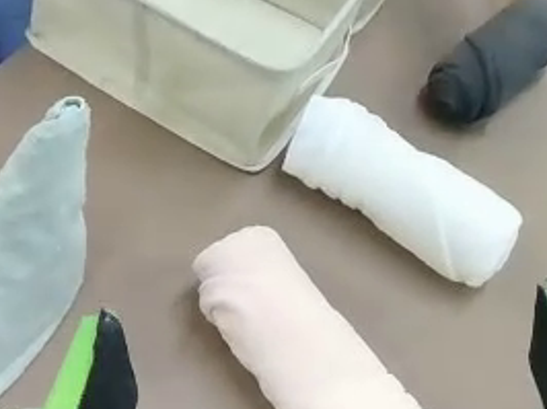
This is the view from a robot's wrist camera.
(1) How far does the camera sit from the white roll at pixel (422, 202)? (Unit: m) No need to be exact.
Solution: Relative to the camera, the white roll at pixel (422, 202) sits at a depth of 0.61 m.
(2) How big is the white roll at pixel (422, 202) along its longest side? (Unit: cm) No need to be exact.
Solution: The maximum extent of the white roll at pixel (422, 202) is roughly 21 cm.
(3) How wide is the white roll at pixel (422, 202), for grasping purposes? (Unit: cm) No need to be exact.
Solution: In reality, the white roll at pixel (422, 202) is 7 cm wide.
